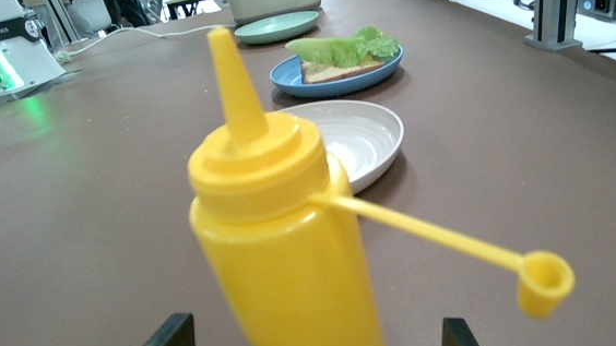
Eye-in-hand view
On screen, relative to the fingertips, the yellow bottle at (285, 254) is higher.
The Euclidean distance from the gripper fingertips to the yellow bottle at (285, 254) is 6.7 cm.
